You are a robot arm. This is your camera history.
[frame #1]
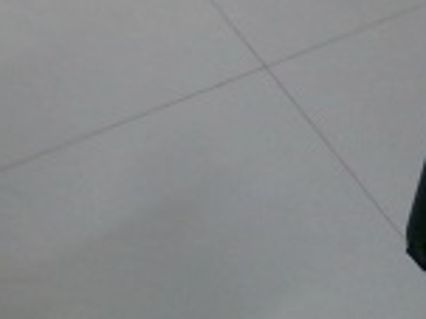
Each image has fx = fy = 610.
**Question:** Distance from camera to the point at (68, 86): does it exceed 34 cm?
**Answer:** no

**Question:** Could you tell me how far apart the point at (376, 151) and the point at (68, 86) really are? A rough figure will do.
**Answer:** 10 cm

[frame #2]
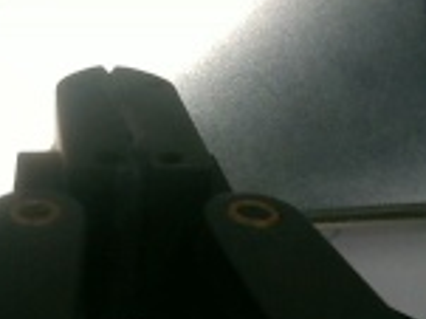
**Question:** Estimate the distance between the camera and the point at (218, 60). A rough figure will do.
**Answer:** 12 cm

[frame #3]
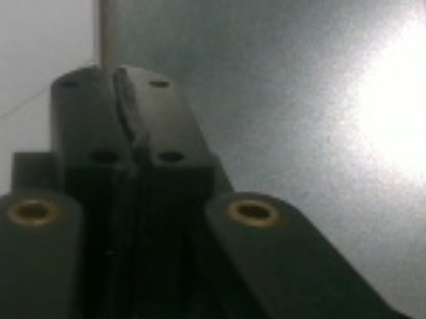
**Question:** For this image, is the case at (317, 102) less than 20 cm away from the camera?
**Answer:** yes

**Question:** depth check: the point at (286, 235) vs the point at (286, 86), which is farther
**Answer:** the point at (286, 86)

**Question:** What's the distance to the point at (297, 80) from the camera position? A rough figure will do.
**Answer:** 13 cm

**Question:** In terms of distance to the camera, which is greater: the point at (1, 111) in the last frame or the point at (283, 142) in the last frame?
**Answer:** the point at (1, 111) in the last frame

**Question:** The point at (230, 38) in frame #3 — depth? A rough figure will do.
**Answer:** 13 cm

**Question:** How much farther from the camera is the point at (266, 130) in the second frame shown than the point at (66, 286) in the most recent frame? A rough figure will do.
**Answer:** 6 cm

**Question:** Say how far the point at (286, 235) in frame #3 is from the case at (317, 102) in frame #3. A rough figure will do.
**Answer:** 6 cm

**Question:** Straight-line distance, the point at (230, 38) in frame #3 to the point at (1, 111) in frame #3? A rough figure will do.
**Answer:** 11 cm

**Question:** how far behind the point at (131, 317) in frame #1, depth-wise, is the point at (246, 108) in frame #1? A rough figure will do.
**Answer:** 5 cm

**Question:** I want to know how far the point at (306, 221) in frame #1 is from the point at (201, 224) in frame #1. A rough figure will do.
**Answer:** 3 cm

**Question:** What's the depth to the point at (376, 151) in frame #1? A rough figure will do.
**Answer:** 22 cm

